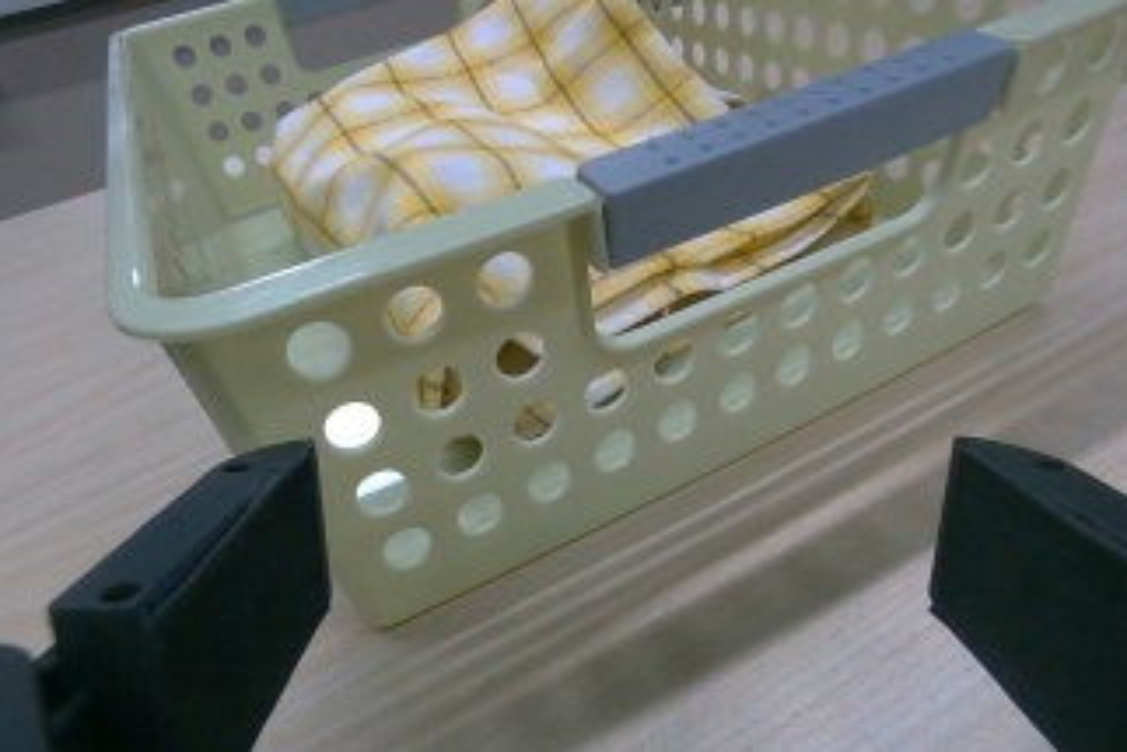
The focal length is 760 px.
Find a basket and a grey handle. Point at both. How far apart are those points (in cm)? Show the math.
Basket: at (463, 487), depth: about 13.9 cm
Grey handle: at (712, 173), depth: about 11.0 cm
Offset in the image plane: about 6.3 cm
Depth offset = 13.9 - 11.0 = 2.9 cm
Distance = sqrt(offset in the image plane^2 + depth offset^2) = sqrt(6.3^2 + 2.9^2) = 6.9 cm
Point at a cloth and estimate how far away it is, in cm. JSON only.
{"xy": [551, 78], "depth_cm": 29.3}
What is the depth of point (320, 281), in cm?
9.7
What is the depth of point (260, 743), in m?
0.141
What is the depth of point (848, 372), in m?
0.175
